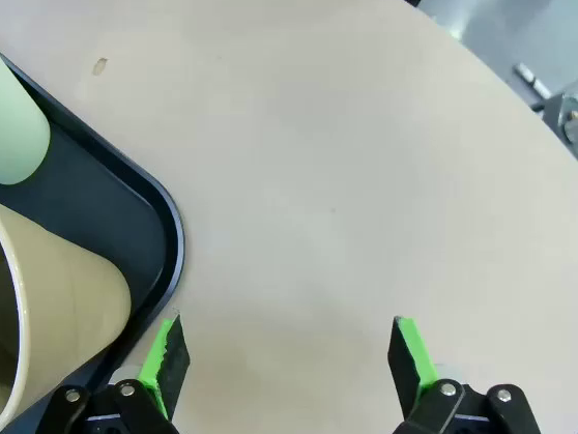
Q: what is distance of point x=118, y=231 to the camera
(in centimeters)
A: 23.2 centimeters
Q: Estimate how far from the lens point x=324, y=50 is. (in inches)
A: 11.1 inches
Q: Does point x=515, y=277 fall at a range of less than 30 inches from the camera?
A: yes
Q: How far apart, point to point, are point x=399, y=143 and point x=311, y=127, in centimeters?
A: 7.0 centimeters
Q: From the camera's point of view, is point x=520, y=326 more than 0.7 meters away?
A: no
